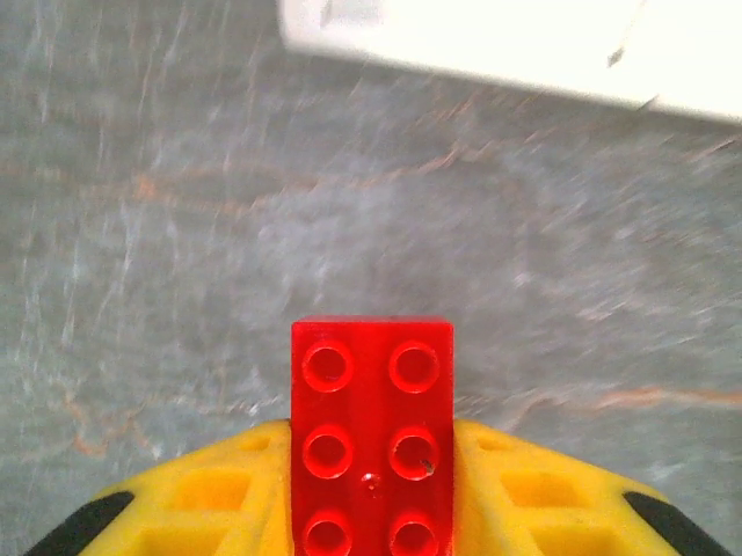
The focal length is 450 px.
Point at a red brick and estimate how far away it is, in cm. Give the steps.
Location: (371, 440)
Opposite edges: (291, 437), (452, 437)
Size in the image = 452 - 291 = 161 px
Actual size ≈ 3.0 cm
Distance from the camera = focal length · actual size / size in the image = 450 · 3.0 / 161 = 8.4 cm
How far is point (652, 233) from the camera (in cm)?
16.0
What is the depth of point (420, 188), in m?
0.170
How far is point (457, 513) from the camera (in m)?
0.072
